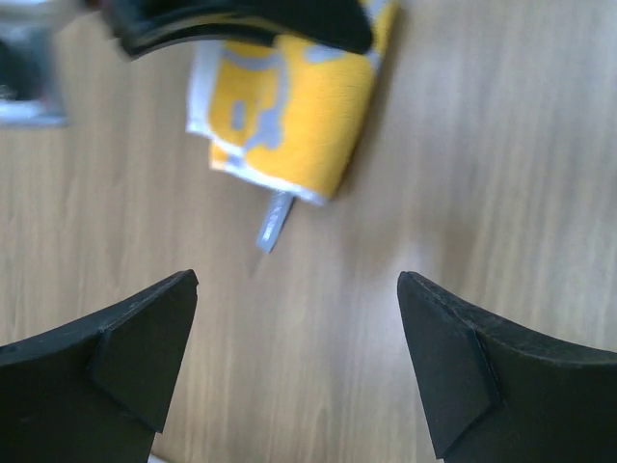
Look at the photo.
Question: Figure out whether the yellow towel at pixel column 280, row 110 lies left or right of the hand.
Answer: left

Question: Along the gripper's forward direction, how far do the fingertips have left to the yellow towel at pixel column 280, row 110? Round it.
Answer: roughly 10cm

